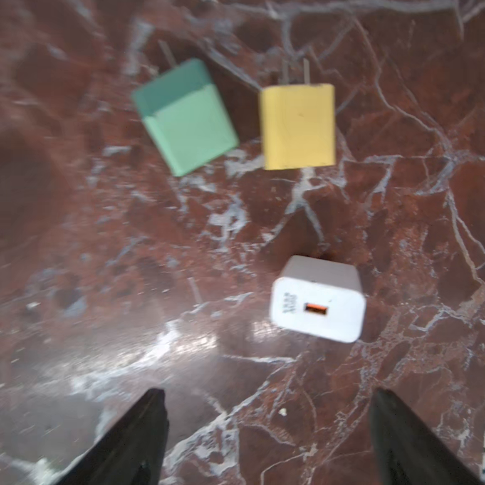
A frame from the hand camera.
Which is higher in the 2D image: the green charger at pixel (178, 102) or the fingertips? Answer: The green charger at pixel (178, 102) is higher in the 2D image.
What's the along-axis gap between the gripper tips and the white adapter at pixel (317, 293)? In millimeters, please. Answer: It's 65 mm.
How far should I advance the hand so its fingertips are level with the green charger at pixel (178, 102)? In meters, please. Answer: Approximately 0.099 m.
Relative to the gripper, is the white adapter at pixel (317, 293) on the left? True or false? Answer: false
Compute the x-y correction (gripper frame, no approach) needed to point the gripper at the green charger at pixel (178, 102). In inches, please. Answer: It's 1.9 in left and 3.2 in up in the gripper's frame.
